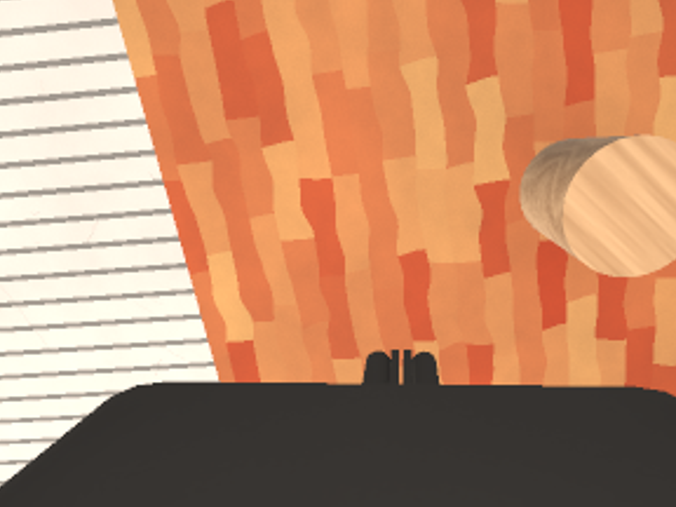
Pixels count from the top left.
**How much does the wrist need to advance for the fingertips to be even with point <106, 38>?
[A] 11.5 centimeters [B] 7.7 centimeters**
[A] 11.5 centimeters

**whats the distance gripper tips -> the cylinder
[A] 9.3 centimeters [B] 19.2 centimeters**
[A] 9.3 centimeters

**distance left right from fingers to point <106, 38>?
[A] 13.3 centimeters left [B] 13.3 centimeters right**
[A] 13.3 centimeters left

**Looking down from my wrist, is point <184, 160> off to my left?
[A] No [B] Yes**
[B] Yes

